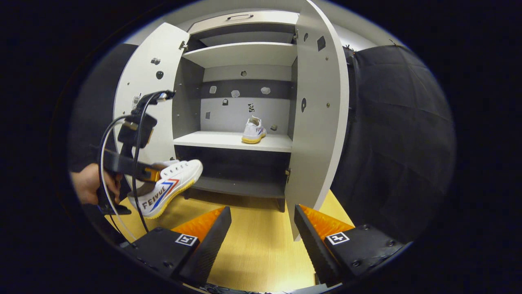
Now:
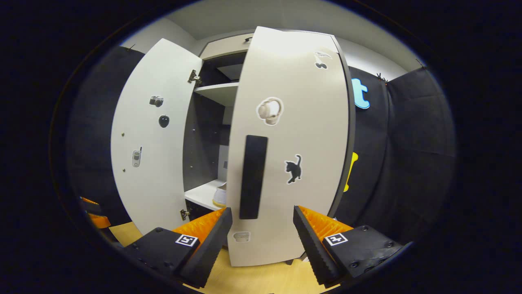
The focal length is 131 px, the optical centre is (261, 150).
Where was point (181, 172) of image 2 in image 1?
[170, 119]
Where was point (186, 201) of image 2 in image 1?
[175, 146]
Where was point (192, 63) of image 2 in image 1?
[182, 36]
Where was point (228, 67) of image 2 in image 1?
[208, 38]
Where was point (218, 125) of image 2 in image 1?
[200, 82]
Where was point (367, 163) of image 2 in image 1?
hidden
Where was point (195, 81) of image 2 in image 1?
[183, 48]
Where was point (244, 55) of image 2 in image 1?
[224, 27]
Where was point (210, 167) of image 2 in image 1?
[193, 117]
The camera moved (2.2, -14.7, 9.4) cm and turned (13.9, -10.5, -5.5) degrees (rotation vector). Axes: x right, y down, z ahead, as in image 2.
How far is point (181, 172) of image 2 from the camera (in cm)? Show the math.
In image 1: (170, 119)
Lens distortion: too large to triangulate
Depth by eye ≈ 39.6 cm
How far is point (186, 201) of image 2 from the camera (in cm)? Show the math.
In image 1: (175, 146)
Lens distortion: too large to triangulate
Depth by eye ≈ 41.3 cm
